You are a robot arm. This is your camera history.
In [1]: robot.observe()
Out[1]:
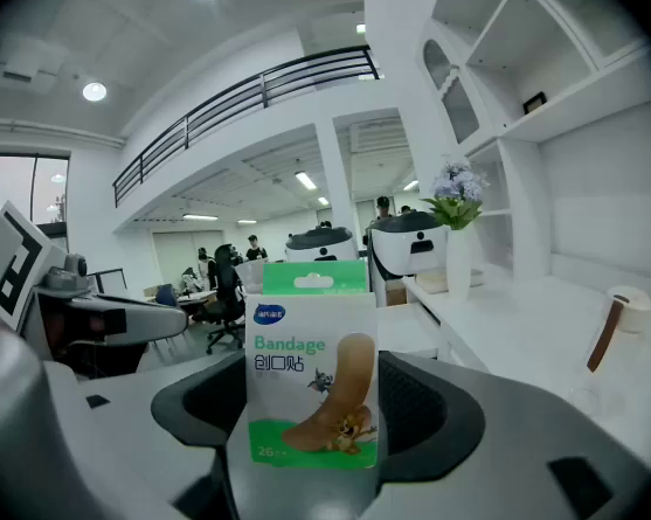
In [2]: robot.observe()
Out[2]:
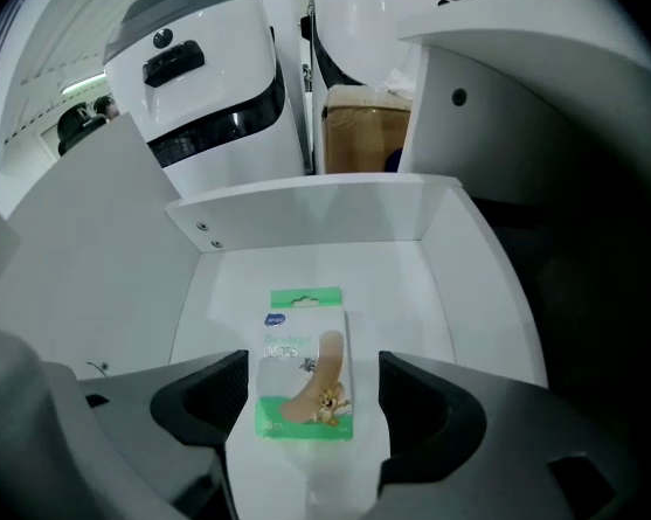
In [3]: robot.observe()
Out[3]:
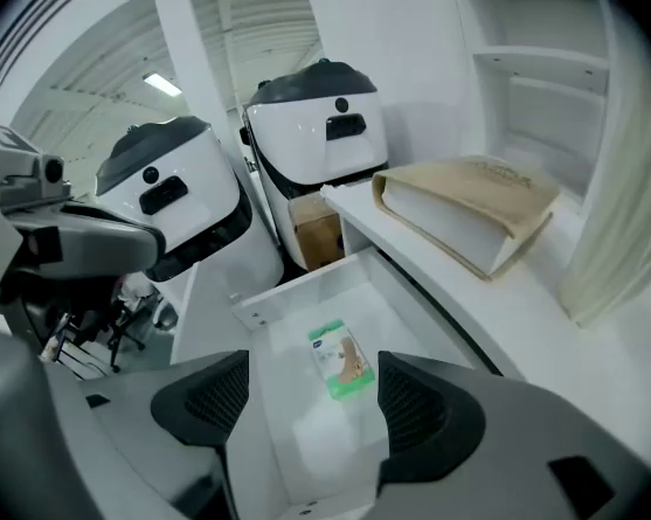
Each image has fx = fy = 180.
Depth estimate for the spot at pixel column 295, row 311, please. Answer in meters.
It's 0.35m away.
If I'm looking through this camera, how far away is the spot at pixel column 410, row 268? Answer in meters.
0.14m.
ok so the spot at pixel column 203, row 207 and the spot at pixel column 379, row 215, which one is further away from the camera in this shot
The spot at pixel column 203, row 207 is further away.
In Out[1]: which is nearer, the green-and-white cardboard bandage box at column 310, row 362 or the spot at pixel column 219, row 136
The green-and-white cardboard bandage box at column 310, row 362 sits closer.
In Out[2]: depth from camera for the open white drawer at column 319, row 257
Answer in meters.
Around 0.19m.
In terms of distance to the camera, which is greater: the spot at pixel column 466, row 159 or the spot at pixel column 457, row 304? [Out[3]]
The farther one is the spot at pixel column 466, row 159.
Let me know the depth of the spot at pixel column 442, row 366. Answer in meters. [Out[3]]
The spot at pixel column 442, row 366 sits about 0.05m away.
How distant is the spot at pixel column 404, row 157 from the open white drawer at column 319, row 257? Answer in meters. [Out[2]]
They're about 0.13m apart.
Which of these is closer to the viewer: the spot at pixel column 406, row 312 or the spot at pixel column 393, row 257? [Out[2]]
The spot at pixel column 406, row 312, by the look of it.
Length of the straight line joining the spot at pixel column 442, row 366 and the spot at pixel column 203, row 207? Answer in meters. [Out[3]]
Straight line: 0.69m.
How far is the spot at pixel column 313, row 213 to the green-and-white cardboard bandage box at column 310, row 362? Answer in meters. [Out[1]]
It's about 4.45m.
